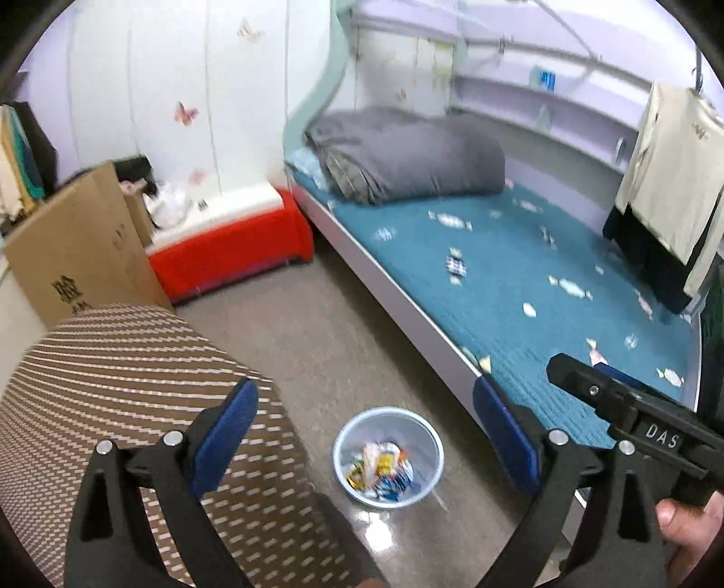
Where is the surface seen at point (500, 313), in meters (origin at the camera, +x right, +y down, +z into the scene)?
(0.343, 0.030, 0.638)

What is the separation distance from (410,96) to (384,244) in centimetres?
126.3

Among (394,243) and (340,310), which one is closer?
(394,243)

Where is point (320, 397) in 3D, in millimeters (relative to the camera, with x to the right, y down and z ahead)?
(-153, 336, 931)

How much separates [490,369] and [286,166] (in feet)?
4.588

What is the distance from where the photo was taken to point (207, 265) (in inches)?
44.49

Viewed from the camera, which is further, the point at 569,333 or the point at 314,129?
the point at 314,129

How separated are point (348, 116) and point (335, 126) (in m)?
0.127

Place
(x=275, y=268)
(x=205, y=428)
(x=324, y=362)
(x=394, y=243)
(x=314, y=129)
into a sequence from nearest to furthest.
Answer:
(x=205, y=428) → (x=394, y=243) → (x=324, y=362) → (x=314, y=129) → (x=275, y=268)

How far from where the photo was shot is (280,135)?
4.054ft

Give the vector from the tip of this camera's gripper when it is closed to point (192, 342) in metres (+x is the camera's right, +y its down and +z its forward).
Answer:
(-0.160, 0.003, 0.093)

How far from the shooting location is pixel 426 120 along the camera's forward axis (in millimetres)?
1136

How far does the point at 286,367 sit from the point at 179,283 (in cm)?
66.2

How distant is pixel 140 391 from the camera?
18.0 cm

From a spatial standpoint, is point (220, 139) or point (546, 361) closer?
point (546, 361)

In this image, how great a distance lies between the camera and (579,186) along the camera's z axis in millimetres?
1042

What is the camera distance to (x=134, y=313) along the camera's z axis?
24.6 cm

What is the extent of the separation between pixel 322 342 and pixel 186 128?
123.6 cm

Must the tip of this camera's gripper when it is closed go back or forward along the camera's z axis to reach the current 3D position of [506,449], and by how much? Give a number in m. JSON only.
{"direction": "back", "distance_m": 0.056}

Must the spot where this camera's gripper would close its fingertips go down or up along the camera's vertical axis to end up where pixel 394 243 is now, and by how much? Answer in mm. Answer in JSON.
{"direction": "up", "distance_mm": 218}

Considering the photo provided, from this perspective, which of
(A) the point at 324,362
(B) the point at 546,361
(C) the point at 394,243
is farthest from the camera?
(A) the point at 324,362

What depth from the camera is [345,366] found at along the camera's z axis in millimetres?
1026

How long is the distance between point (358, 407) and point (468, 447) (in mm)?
403

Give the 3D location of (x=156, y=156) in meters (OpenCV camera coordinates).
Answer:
(-1.024, -0.721, 0.946)

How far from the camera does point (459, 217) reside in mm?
1010

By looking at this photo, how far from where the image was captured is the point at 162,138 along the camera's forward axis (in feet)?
2.974

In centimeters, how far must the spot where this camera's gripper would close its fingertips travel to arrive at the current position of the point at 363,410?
83.5
